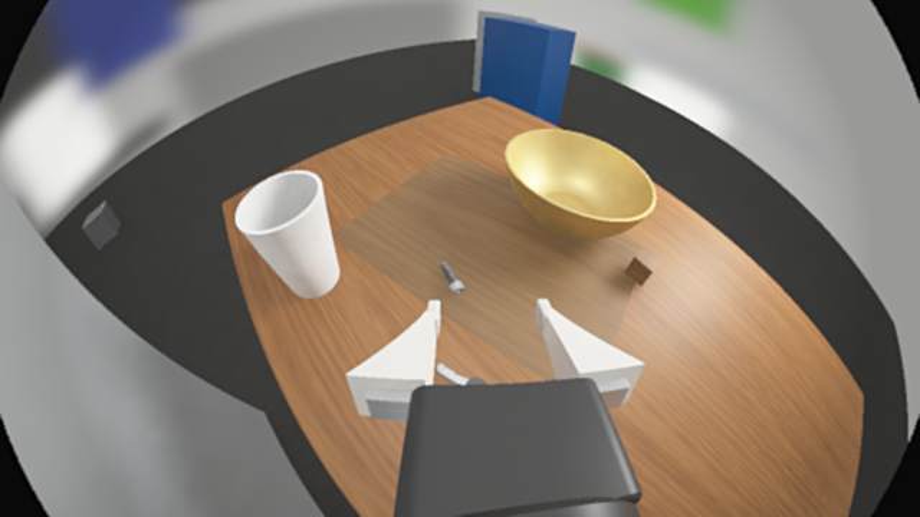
1. Where is the key at <457, 378> left-right relative to the gripper fingers, and how far?
18 millimetres to the left, more or less.
2. In the wrist cam, what up/down offset separates the end effector's pointing axis from the cup at <295, 240>?
About 26 millimetres up.
3. Along the gripper's pointing direction, how far is the fingertip plane from the bowl at <578, 184>?
252 millimetres ahead.
4. find the forward offset of the cube at <643, 266> from the fingertips along the gripper's axis
The cube at <643, 266>: 108 millimetres.
5. gap between jaw tips and the bolt at <452, 280>?
About 112 millimetres.
6. Find: distance between gripper tips and the spot at pixel <454, 219>.
That's about 194 millimetres.
7. How far left or right should I steer the arm to line up with the bowl at <578, 184>?
149 millimetres to the right, more or less.
8. How far is the cube at <643, 266> laterally from where the fingertips are?
Approximately 179 millimetres to the right.
